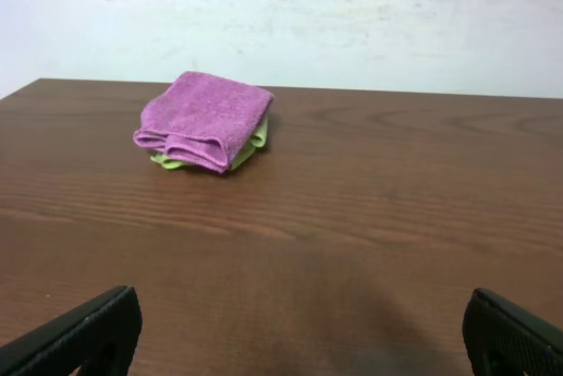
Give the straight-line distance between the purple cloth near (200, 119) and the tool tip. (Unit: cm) 33.7 cm
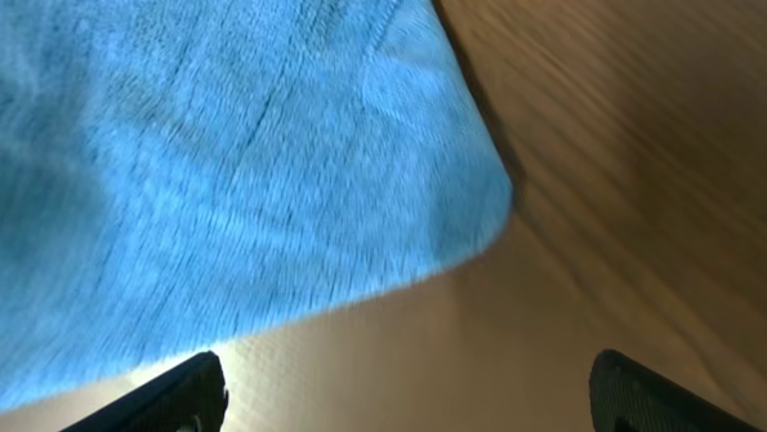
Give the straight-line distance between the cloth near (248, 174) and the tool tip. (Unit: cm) 15.3 cm
